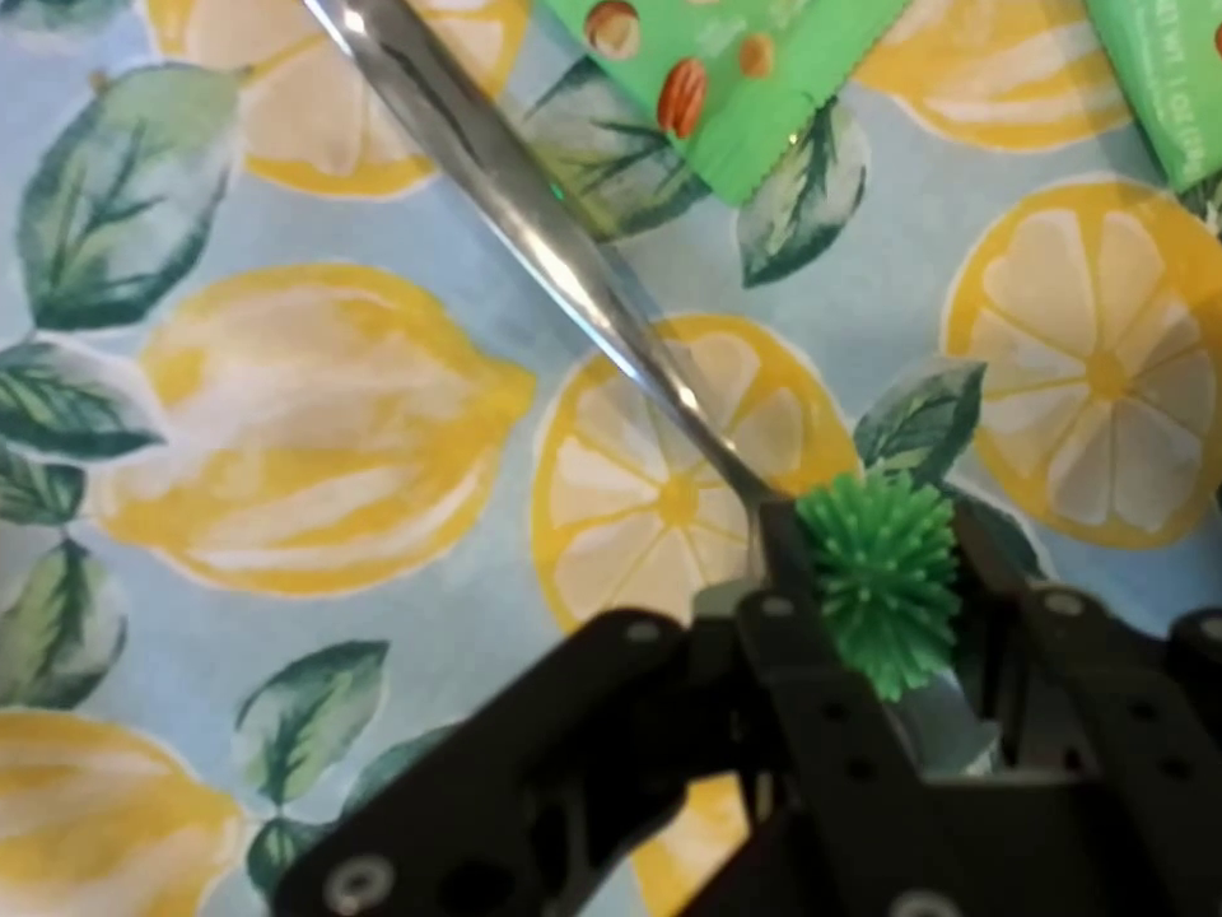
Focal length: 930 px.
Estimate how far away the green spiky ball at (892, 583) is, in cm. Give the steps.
Physical span: about 3.7 cm
Edge pixels: (866, 478), (919, 687)
Apparent span = sqrt((919 - 866)^2 + (687 - 478)^2) = 216 px
Depth = focal length * physical span / apparent span = 930 * 3.7 / 216 = 15.9 cm
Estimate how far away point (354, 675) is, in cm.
19.5
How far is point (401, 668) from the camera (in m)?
0.20
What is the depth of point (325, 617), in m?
0.19
